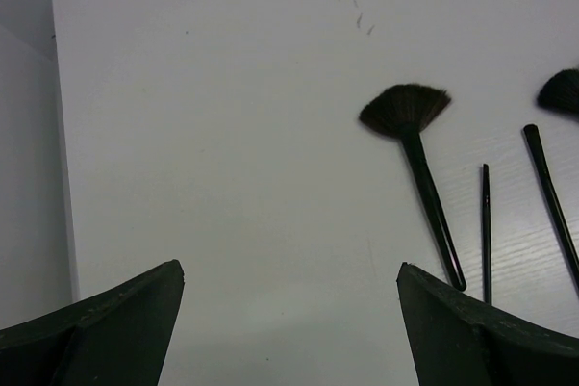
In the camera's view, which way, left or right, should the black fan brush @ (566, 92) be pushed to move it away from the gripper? right
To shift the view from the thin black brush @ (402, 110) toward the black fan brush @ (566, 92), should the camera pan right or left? right
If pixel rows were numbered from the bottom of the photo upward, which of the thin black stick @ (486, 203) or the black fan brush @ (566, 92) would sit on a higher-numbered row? the black fan brush
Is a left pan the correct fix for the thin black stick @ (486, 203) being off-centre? no
